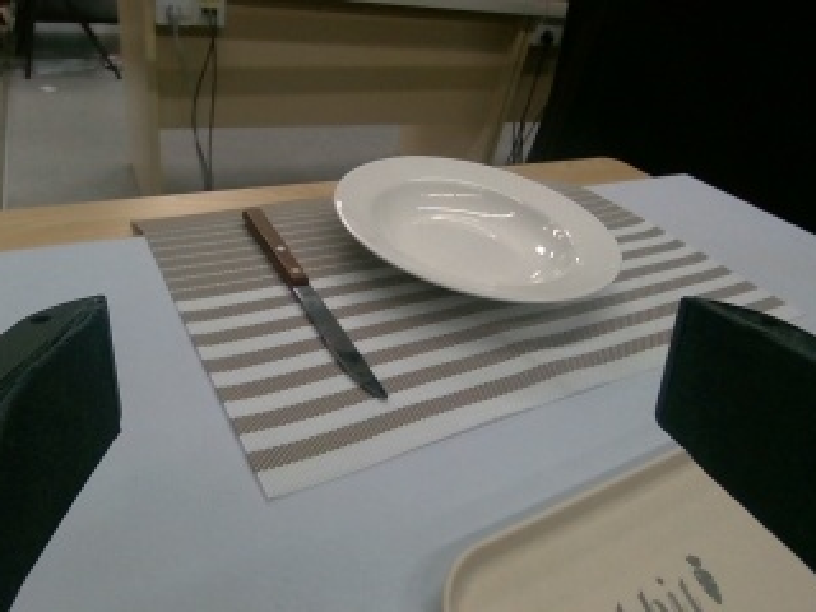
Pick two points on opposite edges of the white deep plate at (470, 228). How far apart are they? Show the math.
Real span ≈ 20.9 cm
Opposite edges: (334, 194), (618, 265)
Apparent span = √((618 - 334)² + (265 - 194)²) = 293 px
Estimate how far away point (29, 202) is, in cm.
172.9
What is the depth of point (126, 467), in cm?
24.5
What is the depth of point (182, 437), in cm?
26.2
